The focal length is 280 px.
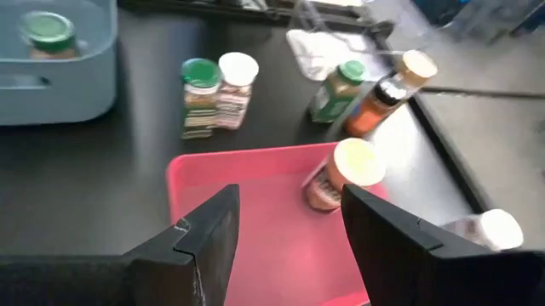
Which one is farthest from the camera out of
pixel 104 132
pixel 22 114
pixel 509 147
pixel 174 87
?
pixel 509 147

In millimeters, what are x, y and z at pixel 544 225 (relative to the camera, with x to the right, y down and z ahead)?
(1827, 502, 1838)

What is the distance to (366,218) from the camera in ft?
0.280

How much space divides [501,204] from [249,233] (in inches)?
84.96

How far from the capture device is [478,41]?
3137 mm

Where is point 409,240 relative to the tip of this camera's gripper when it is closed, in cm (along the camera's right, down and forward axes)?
(2.2, 0.3, -4.4)

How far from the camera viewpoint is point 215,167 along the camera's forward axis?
327mm

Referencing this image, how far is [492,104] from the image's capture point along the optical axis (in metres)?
2.490

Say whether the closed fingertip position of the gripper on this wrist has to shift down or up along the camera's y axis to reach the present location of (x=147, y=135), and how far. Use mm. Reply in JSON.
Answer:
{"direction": "up", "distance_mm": 39}

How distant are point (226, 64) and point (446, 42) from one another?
332.8 cm

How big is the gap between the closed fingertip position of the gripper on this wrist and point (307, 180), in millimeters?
254

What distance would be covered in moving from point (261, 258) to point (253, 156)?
12.2cm

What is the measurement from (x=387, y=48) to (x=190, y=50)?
439 mm

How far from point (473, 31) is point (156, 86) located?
3.924m

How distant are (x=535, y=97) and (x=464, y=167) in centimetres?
334.5

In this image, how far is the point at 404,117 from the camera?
557 millimetres

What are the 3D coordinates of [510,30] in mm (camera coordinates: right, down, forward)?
(2658, -1342, 3047)

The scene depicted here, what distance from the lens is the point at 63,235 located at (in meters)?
0.283

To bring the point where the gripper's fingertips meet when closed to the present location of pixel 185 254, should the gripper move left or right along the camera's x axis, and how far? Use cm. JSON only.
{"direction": "left", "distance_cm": 2.8}

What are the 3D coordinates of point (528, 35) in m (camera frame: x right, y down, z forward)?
(3.456, -1.554, 3.692)

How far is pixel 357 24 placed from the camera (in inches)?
26.07

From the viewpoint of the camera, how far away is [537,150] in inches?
90.44

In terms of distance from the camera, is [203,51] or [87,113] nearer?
[87,113]

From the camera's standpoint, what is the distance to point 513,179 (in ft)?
6.569

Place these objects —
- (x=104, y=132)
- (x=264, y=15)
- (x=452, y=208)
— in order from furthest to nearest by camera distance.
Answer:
1. (x=264, y=15)
2. (x=452, y=208)
3. (x=104, y=132)

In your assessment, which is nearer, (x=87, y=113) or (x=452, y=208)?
(x=87, y=113)

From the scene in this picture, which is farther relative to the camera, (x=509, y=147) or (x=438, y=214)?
(x=509, y=147)
